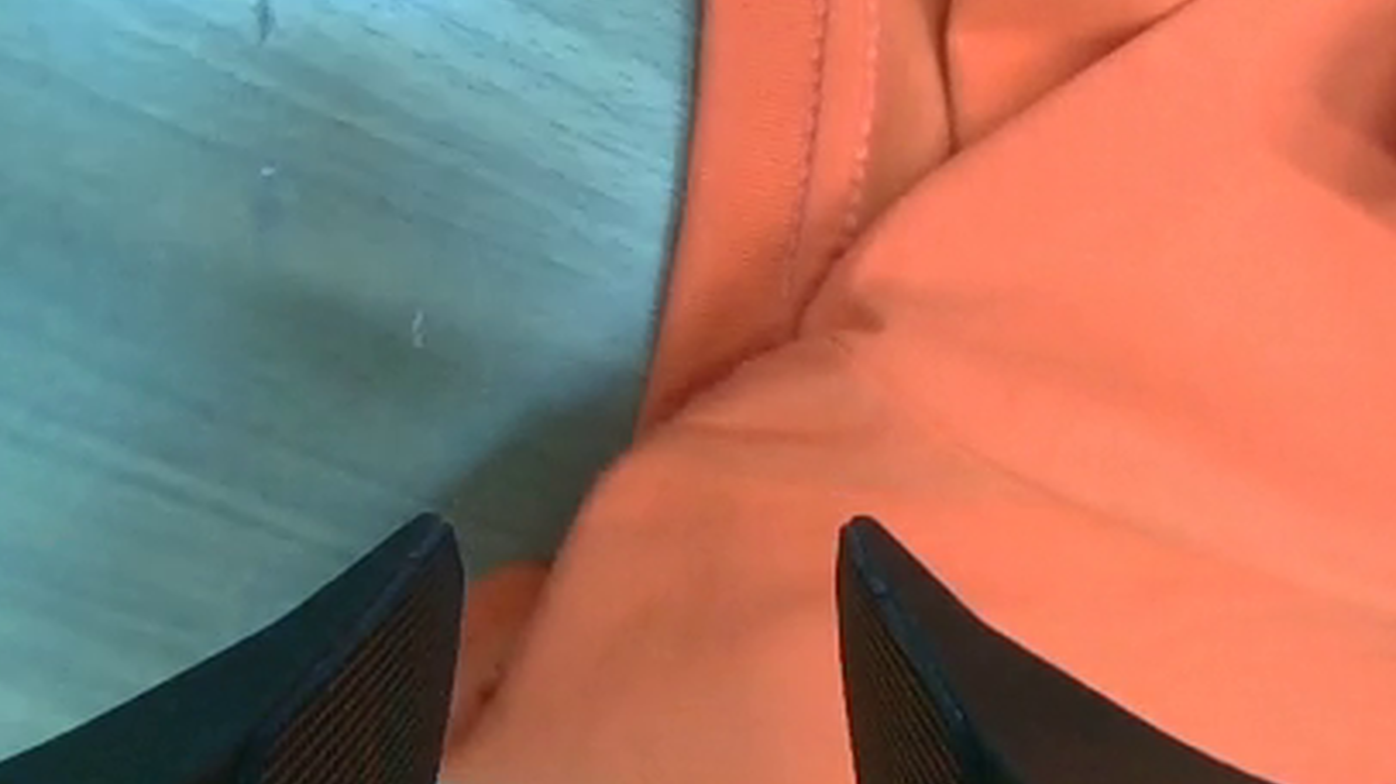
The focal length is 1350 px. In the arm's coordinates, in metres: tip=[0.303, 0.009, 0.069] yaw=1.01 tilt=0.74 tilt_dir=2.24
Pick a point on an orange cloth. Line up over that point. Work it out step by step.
Orange cloth: pixel (1232, 221)
Going straight down, the gripper lands at: (541, 433)
Offset right in the image: about 0.110 m
Offset up in the image: about 0.030 m
Image right, in the arm's axes = (cos(yaw), sin(yaw)) = (cos(1.01), sin(1.01)) = (0.532, 0.847)
Image up, in the arm's axes = (-sin(yaw), cos(yaw)) = (-0.847, 0.532)
Move = offset right * image right + offset up * image up = 0.110 * (0.532, 0.847) + 0.030 * (-0.847, 0.532) = (0.033, 0.109) m
Goal = tip + move = (0.303, 0.009) + (0.033, 0.109) = (0.336, 0.118) m
Distance to move = sqrt(0.033^2 + 0.109^2) = 0.114 m
Lined up to begin with (within 0.02 m)? 0.114 >= 0.02, so no
